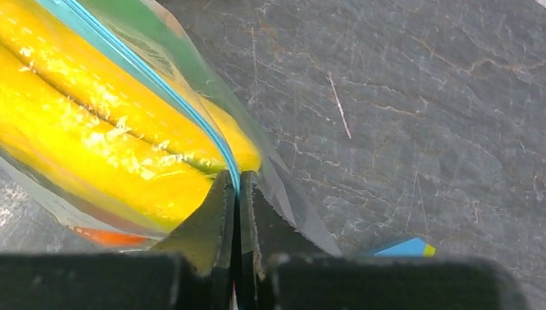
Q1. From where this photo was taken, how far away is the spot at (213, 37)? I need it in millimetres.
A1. The spot at (213, 37) sits about 382 mm away.

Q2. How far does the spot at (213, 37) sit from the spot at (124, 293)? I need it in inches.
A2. Approximately 14.7 in.

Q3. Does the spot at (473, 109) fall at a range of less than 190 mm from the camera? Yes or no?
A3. No

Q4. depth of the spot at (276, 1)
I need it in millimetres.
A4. The depth is 415 mm.

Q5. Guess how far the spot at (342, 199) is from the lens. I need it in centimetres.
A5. 38.0 cm, roughly.

